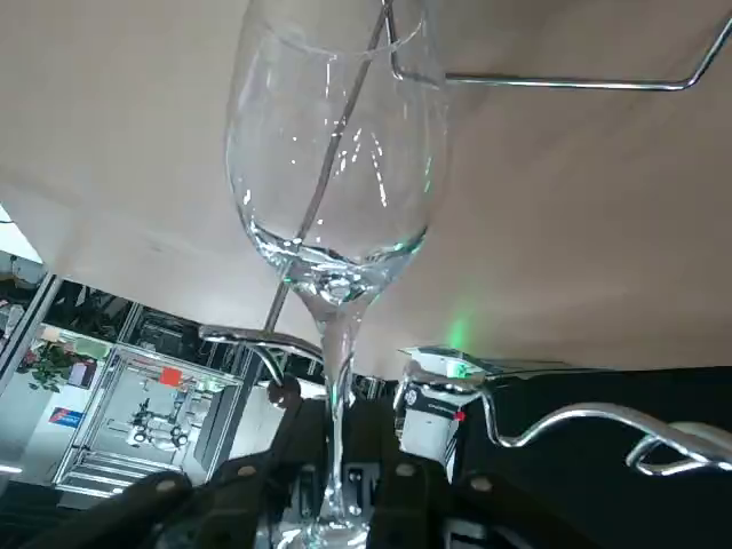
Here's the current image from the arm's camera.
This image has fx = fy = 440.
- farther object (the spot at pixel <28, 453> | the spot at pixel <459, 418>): The spot at pixel <28, 453>
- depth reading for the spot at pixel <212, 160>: 519 millimeters
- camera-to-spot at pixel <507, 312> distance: 751 millimeters
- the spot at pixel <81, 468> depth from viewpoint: 4092 millimeters
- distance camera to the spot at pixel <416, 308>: 843 millimeters
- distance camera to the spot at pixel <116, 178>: 628 millimeters
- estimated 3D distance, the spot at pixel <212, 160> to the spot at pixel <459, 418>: 845 millimeters
